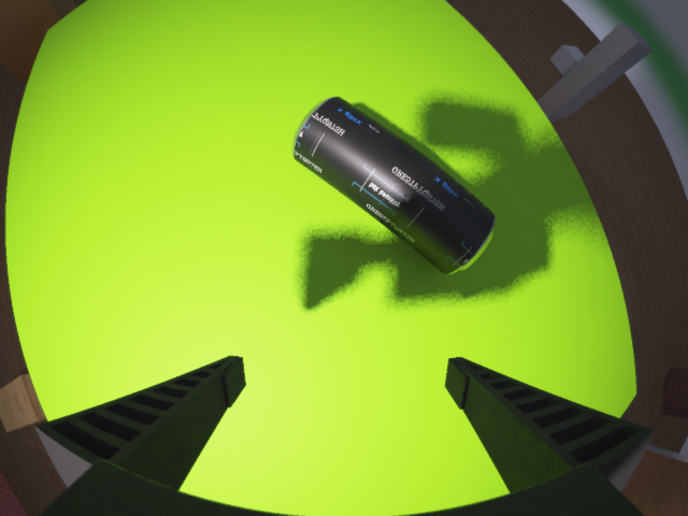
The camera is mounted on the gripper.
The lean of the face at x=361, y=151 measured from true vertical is 69°.
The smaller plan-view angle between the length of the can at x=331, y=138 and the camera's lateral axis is 37°.
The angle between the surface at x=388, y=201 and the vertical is 38°.
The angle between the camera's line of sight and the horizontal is 80°.
